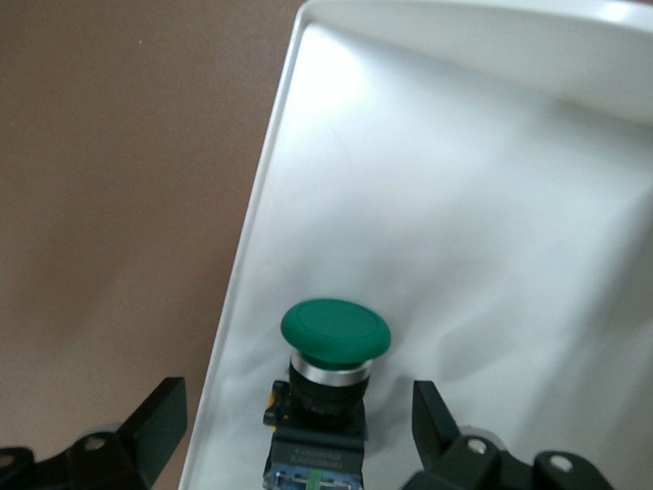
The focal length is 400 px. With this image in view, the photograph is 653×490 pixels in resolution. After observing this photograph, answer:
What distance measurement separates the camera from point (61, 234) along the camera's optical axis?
23.4 centimetres

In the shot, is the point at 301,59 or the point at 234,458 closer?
the point at 301,59

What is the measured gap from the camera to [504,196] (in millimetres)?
222

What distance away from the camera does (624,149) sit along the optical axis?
21.1cm

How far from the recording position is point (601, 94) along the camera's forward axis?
0.199 meters

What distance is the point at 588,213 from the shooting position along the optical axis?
0.220 m

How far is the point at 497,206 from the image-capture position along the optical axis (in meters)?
0.223

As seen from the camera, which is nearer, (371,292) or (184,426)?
(184,426)

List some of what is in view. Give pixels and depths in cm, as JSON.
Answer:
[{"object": "button", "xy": [334, 352], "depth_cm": 19.0}]

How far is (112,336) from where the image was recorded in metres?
0.249

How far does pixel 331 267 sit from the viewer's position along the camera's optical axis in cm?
23.5

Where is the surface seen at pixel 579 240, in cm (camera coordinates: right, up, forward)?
(14.3, 0.4, 22.3)

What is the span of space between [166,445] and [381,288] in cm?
14.1

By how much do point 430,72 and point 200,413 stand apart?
0.252 metres

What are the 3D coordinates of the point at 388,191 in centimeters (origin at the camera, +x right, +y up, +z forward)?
(3.4, 3.1, 22.5)

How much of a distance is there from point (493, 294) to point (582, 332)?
5.8 centimetres

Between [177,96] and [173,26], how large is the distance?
1.40 inches

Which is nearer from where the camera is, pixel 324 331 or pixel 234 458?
pixel 324 331
